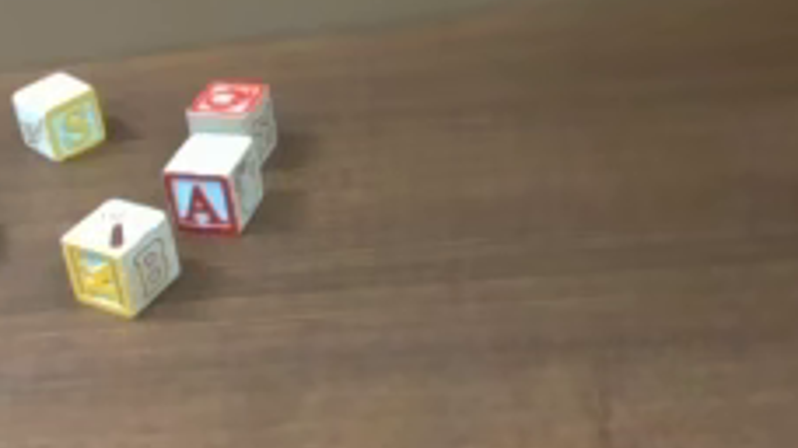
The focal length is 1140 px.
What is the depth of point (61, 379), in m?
0.400
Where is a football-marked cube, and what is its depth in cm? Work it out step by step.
Pixel: (117, 250)
Endpoints: (76, 296), (165, 217)
Apparent size = √((165 - 76)² + (296 - 217)²) = 119 px
Actual size ≈ 4.7 cm
Depth = focal length · actual size / apparent size = 1140 · 4.7 / 119 = 45.0 cm
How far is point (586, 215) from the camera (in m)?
0.440
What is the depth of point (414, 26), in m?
0.624
